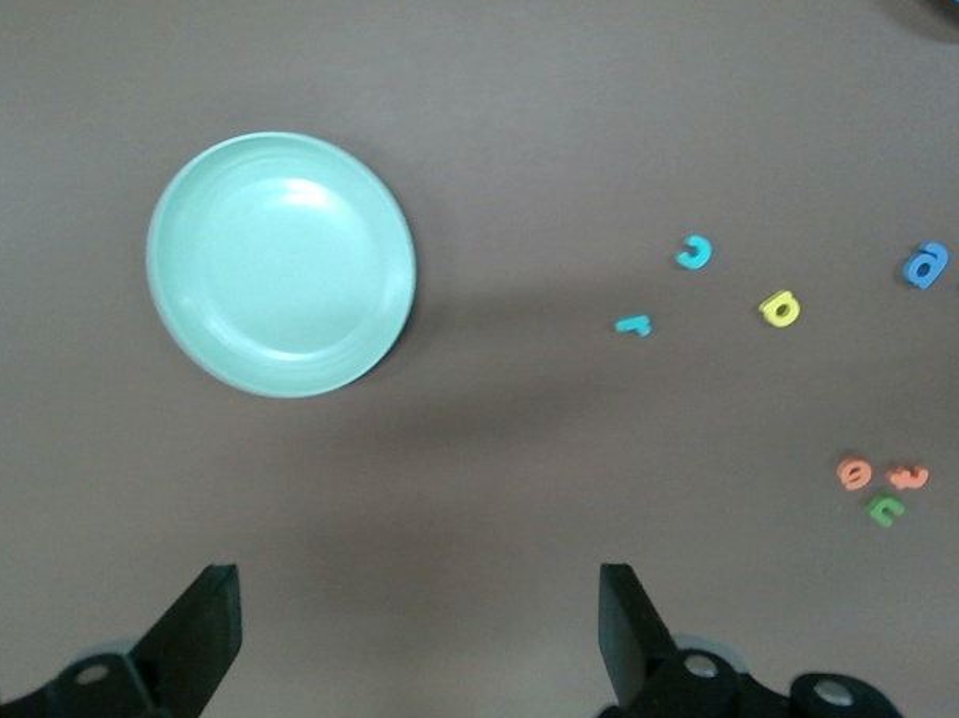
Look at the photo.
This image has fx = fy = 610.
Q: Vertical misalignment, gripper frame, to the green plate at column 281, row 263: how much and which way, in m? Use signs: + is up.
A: +0.10
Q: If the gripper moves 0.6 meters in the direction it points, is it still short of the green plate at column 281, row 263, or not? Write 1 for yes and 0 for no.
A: 0
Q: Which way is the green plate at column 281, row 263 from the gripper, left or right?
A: left
